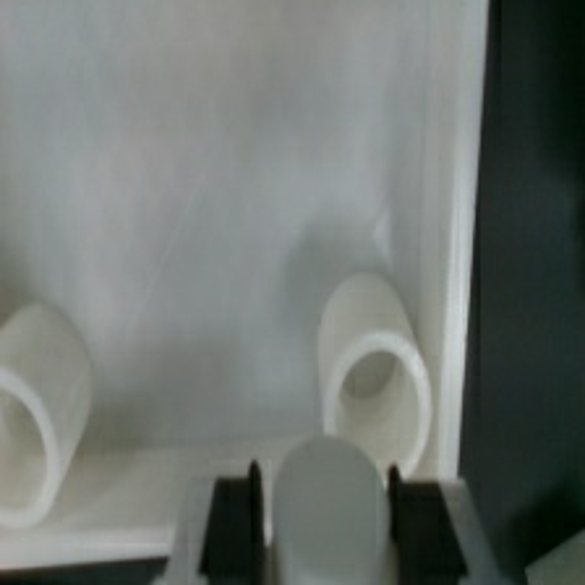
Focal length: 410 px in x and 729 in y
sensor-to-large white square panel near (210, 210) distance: 13.9 cm.
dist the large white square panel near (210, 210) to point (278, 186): 2.3 cm.
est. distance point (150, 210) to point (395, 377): 9.0 cm.
